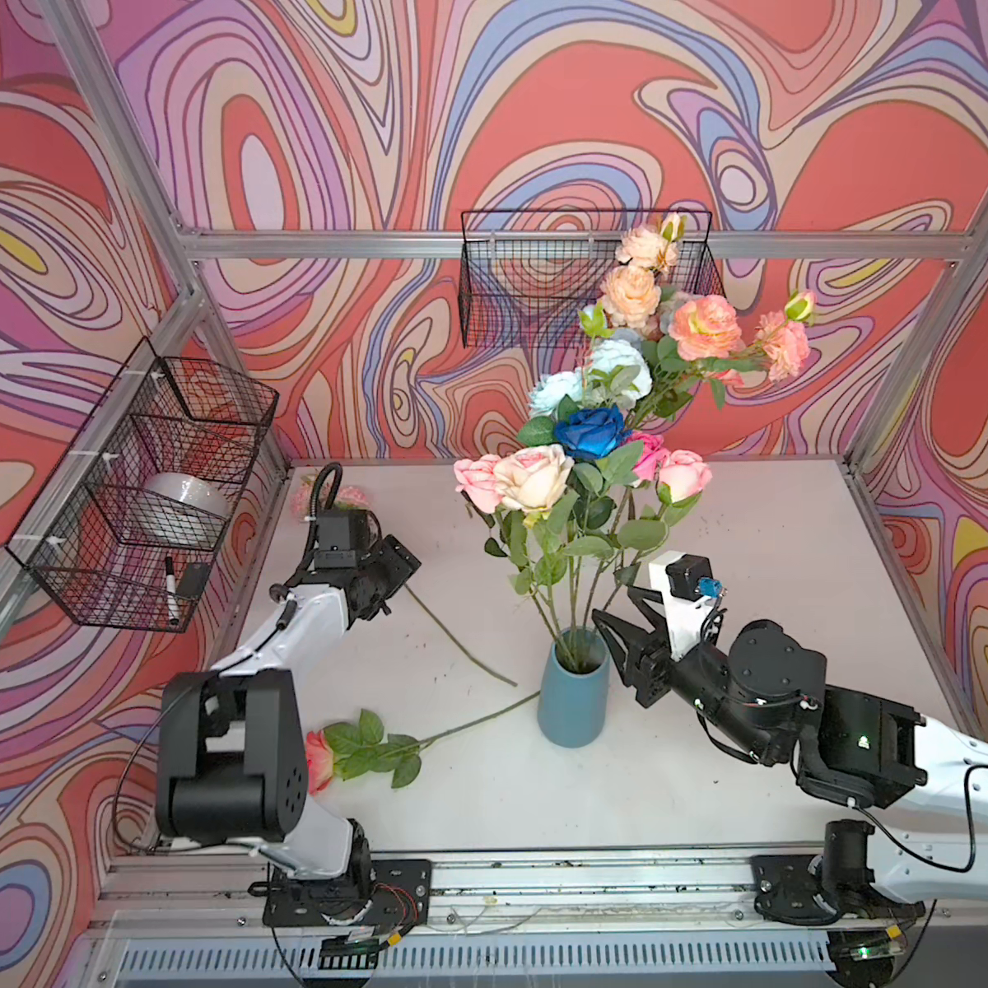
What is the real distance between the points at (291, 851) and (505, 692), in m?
0.422
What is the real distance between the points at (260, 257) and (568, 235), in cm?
48.5
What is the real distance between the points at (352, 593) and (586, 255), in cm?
61.4
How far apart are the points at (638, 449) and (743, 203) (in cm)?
56.2
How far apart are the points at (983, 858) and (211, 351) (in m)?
1.232
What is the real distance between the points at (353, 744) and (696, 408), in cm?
84.9
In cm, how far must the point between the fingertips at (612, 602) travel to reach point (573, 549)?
6.9
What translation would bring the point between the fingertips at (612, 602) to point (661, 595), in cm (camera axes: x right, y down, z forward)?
3.1, -1.9, -10.1
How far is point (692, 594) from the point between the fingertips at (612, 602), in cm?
13.6
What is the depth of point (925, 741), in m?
0.467
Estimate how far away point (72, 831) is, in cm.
70.3
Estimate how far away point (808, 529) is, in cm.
113.6
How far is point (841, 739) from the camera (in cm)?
47.5
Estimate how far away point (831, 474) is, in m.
1.248
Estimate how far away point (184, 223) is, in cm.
89.6
